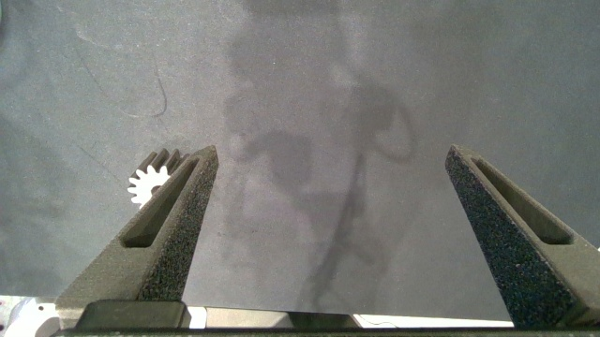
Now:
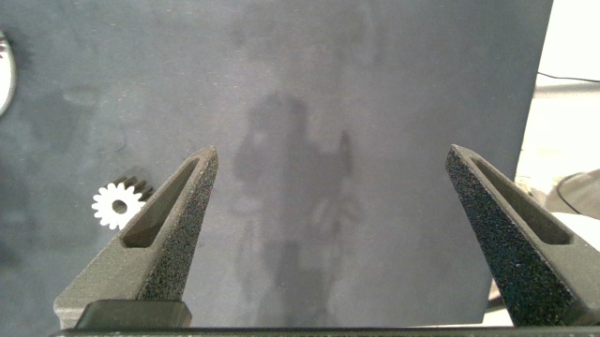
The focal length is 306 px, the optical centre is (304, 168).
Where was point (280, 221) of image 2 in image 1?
[349, 214]
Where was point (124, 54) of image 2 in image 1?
out of view
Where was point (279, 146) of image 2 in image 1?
[368, 130]
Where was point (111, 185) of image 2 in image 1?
[150, 167]
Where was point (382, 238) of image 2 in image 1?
[460, 241]
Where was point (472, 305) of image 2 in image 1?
hidden
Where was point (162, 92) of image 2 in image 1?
[219, 40]
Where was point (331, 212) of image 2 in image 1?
[410, 211]
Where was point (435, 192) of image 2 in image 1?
[541, 201]
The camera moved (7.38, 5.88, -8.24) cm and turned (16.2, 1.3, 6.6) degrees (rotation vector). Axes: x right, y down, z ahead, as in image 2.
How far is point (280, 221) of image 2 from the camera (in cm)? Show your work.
In image 1: (349, 214)
Lens distortion: small
Corrected for the turn = (349, 214) rotated by (-16.2, -1.3, -6.6) degrees = (356, 303)
Shift in y = 303 − 221 = 82 px
Pixels from centre = 303 − 168 = 135 px
Depth = (focal length × move down − pixels from centre × move ahead) / shift = (306 × 5.88 − 135 × (-8.24)) / 82 = (1799.28 − (-1112.4)) / 82 = 2911.68 / 82 = 35.5 cm
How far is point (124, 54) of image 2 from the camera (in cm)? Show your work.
In image 1: out of view, so can't triangulate
Estimated depth ≈ 29.9 cm
